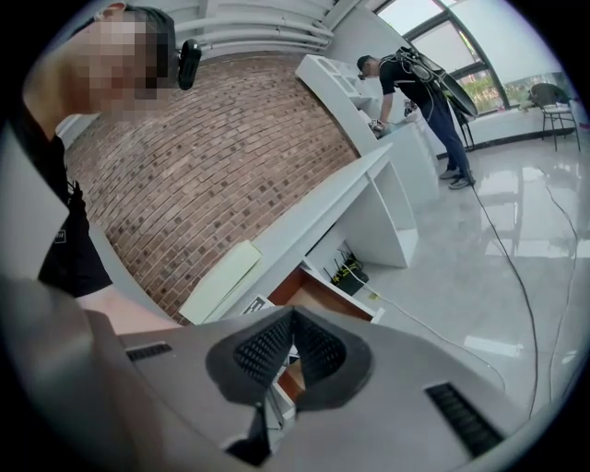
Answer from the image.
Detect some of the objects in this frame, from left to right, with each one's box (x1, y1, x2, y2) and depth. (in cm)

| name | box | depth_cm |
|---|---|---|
| white cabinet | [184, 145, 418, 323] | 74.2 |
| white shelf | [205, 146, 392, 323] | 35.9 |
| white shelf | [372, 161, 417, 230] | 83.4 |

